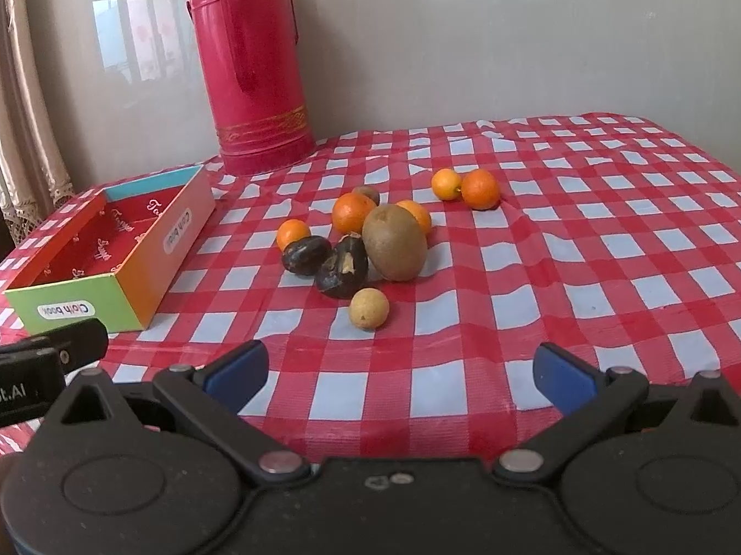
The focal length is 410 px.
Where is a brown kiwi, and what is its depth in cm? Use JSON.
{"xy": [395, 242], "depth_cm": 27.4}
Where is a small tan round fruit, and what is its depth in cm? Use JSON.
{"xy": [369, 308], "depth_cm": 25.1}
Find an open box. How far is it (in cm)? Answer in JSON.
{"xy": [139, 261], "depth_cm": 28.1}
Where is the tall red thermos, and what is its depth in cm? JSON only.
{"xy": [253, 58], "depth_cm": 46.7}
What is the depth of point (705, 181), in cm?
38.5
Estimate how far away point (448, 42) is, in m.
0.590
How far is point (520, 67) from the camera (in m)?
0.606
